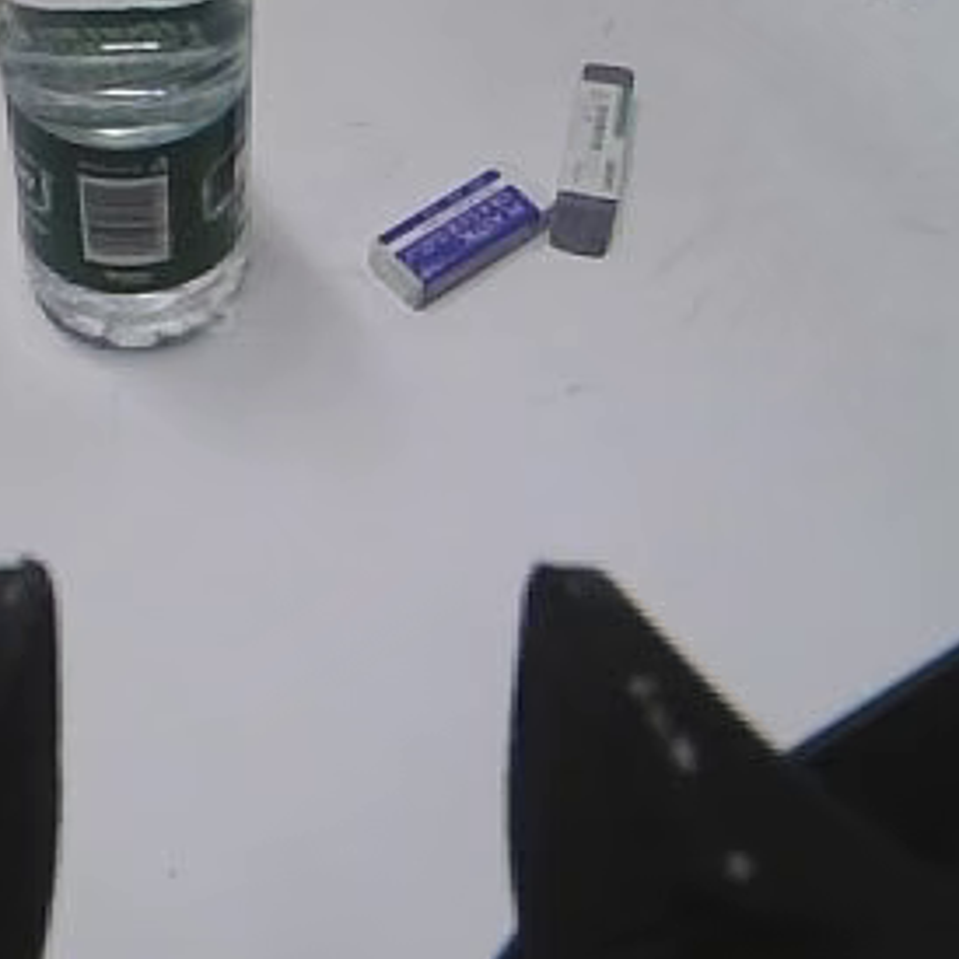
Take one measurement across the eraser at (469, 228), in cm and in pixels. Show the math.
Real size ≈ 4.6 cm
Endpoints: (383, 282), (523, 195)
Size in pixels = √((523 - 383)² + (282 - 195)²) = 165 px
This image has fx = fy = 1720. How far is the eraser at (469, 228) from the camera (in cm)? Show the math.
Depth = focal length × real size / size in pixels = 1720 × 4.6 / 165 = 48.0 cm
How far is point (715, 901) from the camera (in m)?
0.078
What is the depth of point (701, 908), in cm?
7.8
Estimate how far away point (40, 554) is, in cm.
40.2
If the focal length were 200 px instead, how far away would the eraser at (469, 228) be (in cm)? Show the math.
Depth = focal length × real size / size in pixels = 200 × 4.6 / 165 = 5.6 cm
